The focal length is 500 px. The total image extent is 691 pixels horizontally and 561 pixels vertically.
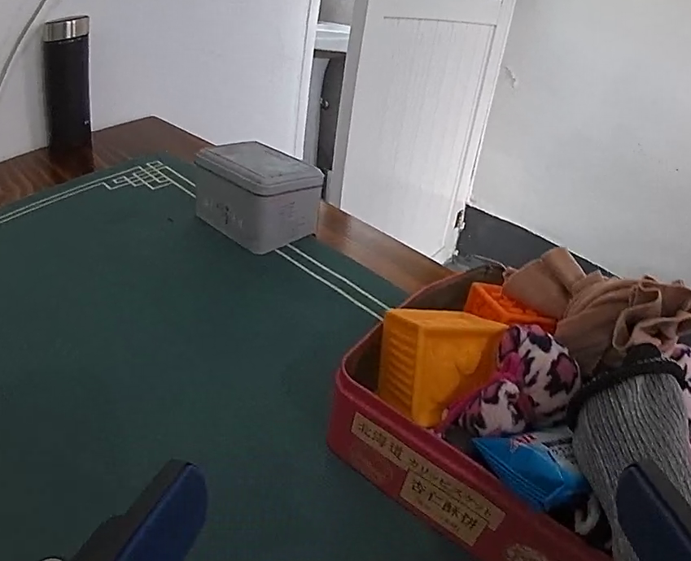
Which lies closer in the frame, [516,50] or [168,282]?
[168,282]

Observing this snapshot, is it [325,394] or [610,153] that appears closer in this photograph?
[325,394]

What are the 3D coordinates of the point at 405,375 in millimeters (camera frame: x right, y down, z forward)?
(31, 49, 255)

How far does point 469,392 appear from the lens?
243 millimetres

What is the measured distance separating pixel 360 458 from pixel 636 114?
145.8 cm

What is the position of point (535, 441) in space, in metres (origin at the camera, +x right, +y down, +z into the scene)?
(0.084, 0.072, 0.204)

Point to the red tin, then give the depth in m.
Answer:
[446, 478], 0.226 m

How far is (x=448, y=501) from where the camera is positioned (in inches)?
9.10

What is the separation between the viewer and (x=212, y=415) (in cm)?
29.5

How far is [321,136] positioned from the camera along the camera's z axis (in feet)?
3.675

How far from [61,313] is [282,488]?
23.3 cm

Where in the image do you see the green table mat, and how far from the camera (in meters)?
(37, 397), 0.286 meters

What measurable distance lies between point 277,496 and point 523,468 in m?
0.135

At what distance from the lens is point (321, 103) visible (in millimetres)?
1141

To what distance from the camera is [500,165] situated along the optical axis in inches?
65.89

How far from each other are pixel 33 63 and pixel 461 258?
1.653m

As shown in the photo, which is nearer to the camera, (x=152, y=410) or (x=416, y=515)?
(x=416, y=515)

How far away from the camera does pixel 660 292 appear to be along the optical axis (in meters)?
0.200

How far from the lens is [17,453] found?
24.7 centimetres
